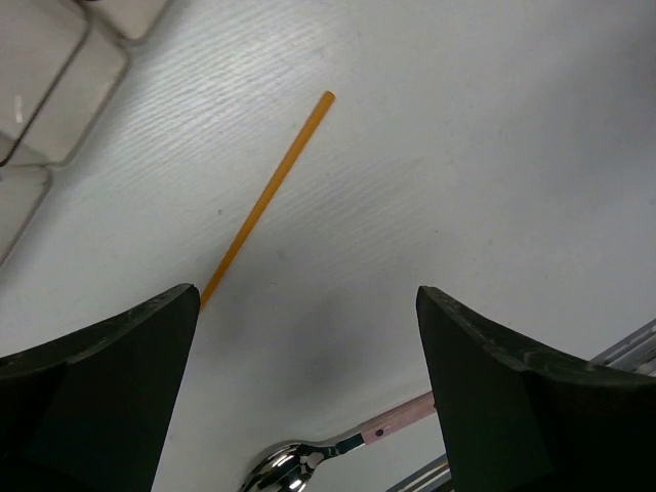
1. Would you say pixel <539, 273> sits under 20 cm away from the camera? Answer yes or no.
No
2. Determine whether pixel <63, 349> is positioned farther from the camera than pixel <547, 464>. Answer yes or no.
Yes
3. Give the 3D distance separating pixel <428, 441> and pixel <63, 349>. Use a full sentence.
The real-world distance between pixel <428, 441> and pixel <63, 349> is approximately 28.6 cm.
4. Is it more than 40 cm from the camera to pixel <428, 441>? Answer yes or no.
No
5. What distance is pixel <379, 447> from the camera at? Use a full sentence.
Pixel <379, 447> lies at roughly 29.7 cm from the camera.
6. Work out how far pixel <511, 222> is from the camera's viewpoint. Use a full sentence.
Relative to the camera, pixel <511, 222> sits at a depth of 27.6 cm.
